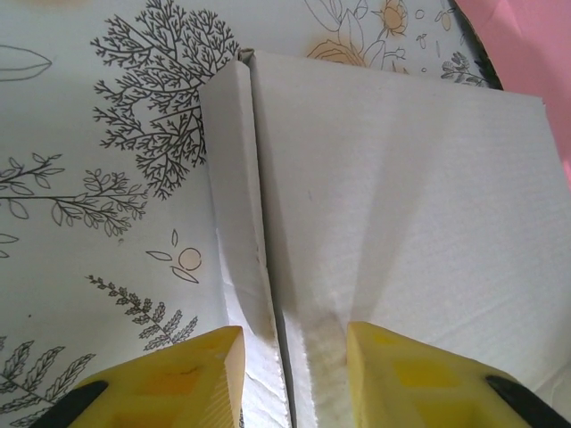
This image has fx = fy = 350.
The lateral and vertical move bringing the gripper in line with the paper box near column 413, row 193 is 1.7 inches to the right and 0.9 inches up.
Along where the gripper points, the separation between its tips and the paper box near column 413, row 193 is 1.8 inches.
